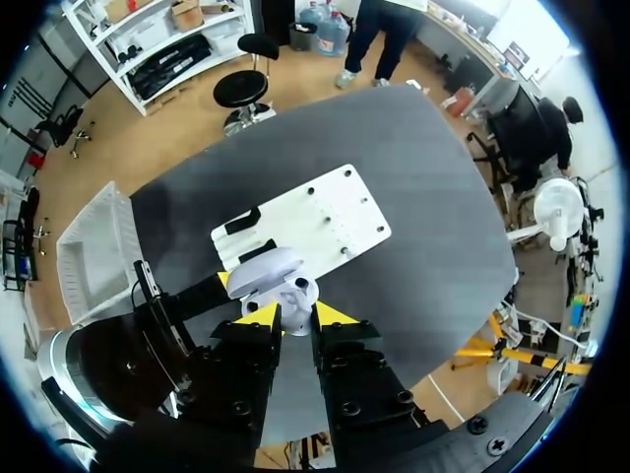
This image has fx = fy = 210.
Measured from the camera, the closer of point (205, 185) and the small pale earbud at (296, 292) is the small pale earbud at (296, 292).
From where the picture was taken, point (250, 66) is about 139.2 centimeters away.
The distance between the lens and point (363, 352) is 7.4 centimeters.
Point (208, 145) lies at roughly 124.0 centimeters from the camera.
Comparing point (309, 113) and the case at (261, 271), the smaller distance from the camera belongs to the case at (261, 271).
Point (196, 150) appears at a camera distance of 123.1 centimeters.
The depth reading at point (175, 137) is 124.8 centimeters.
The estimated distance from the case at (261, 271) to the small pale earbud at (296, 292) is 2.3 centimeters.
